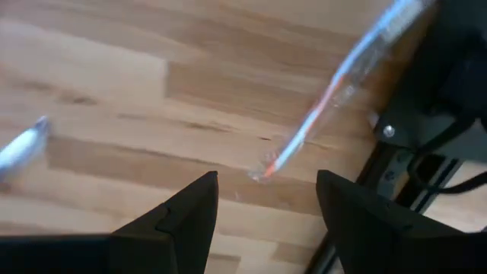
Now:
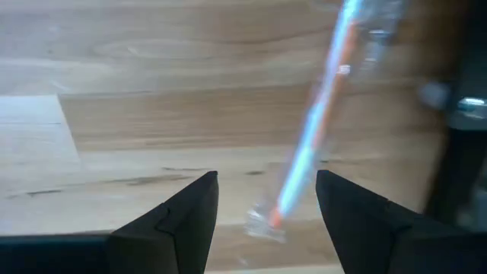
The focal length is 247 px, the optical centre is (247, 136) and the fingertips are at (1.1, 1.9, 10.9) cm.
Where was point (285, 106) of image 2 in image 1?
[294, 105]
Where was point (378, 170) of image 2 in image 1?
[334, 155]
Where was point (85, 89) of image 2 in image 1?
[185, 62]
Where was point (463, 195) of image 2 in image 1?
[376, 180]
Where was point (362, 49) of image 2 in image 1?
[346, 88]
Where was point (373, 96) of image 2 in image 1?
[343, 113]
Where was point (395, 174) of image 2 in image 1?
[343, 160]
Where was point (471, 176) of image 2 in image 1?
[381, 169]
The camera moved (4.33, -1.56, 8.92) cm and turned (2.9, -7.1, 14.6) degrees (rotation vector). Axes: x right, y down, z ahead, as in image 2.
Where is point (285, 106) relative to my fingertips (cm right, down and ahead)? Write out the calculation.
In image 1: (294, 105)
Lens distortion: small
With the camera's turn undone = (294, 105) rotated by (-2.9, 7.1, -14.6) degrees = (318, 102)
Shift in x = 318 - 285 = 33 px
Pixels from centre = 318 - 247 = 71 px
Depth = (focal length × move right - pixels from centre × move ahead) / shift = (247 × 4.33 - 71 × 8.92) / 33 = (1069.51 - 633.32) / 33 = 436.19 / 33 = 13.2 cm
Right of the camera = (x - centre x) × depth / focal length = (285 - 247) × 13.2 / 247 = 2.0 cm
Down from the camera = (y - centre y) × depth / focal length = (106 - 136) × 13.2 / 247 = -1.6 cm
From the fingertips = (right, down, depth) - fingertips = (2.0, -1.6, 13.2) - (1.1, 1.9, 10.9) = (0.9, -3.5, 2.3) cm
Would the fingertips close on that exact spot? no
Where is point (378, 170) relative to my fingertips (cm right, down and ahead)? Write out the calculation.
In image 1: (334, 155)
Lens distortion: small
With the camera's turn undone = (334, 155) rotated by (-2.9, 7.1, -14.6) degrees = (374, 141)
Shift in y = 141 - 170 = -29 px
Pixels from centre = 141 - 136 = 5 px
Depth = (focal length × move down - pixels from centre × move ahead) / shift = (247 × (-1.56) - 5 × 8.92) / (-29) = (-385.32 - 44.6) / (-29) = -429.92 / (-29) = 14.8 cm
Right of the camera = (x - centre x) × depth / focal length = (378 - 247) × 14.8 / 247 = 7.8 cm
Down from the camera = (y - centre y) × depth / focal length = (170 - 136) × 14.8 / 247 = 2.0 cm
From the fingertips = (right, down, depth) - fingertips = (7.8, 2.0, 14.8) - (1.1, 1.9, 10.9) = (6.7, 0.1, 3.9) cm
Would the fingertips close on that exact spot? no
